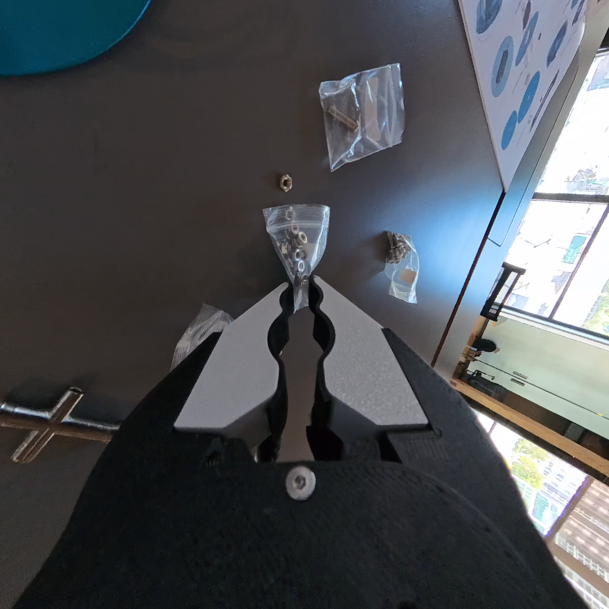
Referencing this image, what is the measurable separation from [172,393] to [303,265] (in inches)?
3.26

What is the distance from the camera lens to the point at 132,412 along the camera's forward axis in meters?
0.068

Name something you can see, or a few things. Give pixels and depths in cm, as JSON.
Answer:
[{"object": "brass-coloured bolt", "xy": [344, 119], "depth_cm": 13.6}, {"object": "dark grey table", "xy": [132, 197], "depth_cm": 9.1}, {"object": "silver cross-shaped wrench", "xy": [49, 420], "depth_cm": 9.3}, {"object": "loose hex nut", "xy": [285, 183], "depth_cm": 12.9}]

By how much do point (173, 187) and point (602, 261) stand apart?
3.603 m

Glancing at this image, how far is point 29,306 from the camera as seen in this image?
84mm

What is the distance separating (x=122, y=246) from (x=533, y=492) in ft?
13.602

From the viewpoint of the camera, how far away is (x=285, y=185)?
0.423ft

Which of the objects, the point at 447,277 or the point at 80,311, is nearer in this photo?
the point at 80,311

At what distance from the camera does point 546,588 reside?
4.1 cm

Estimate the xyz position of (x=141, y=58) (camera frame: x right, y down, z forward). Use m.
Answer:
(-0.051, -0.077, 0.081)

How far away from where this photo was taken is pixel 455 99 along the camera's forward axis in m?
0.198

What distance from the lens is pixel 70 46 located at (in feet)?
0.224

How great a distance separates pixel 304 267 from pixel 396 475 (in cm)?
9.8

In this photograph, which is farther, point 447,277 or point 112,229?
point 447,277

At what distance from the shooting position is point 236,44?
95 mm

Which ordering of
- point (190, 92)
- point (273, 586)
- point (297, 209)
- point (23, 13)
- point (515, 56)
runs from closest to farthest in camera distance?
point (273, 586) → point (23, 13) → point (190, 92) → point (297, 209) → point (515, 56)

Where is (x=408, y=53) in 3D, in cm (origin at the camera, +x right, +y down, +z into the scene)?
(6.1, -14.8, 15.1)

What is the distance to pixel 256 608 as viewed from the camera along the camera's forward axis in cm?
3.7
